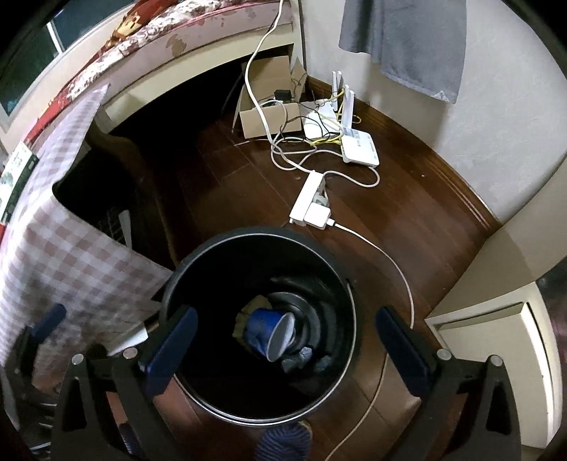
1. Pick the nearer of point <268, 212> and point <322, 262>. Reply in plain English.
Should be point <322, 262>.
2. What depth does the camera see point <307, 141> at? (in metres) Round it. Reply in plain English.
It's roughly 0.64 m from the lens.
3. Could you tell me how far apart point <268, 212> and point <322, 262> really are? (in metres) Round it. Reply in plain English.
It's about 0.34 m.
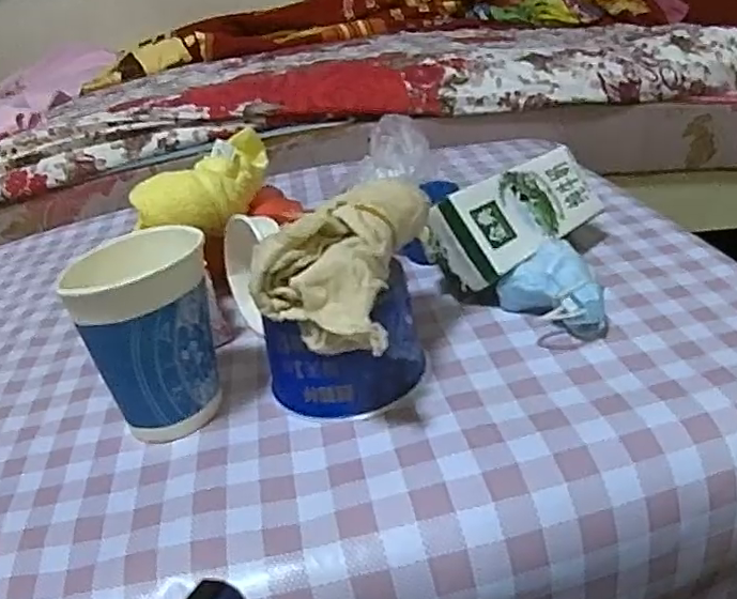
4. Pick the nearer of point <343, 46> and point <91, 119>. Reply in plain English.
Should be point <91, 119>.
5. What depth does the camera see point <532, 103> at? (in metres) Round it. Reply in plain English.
It's roughly 0.75 m from the lens.
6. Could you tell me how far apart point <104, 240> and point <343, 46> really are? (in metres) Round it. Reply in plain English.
It's about 0.72 m.
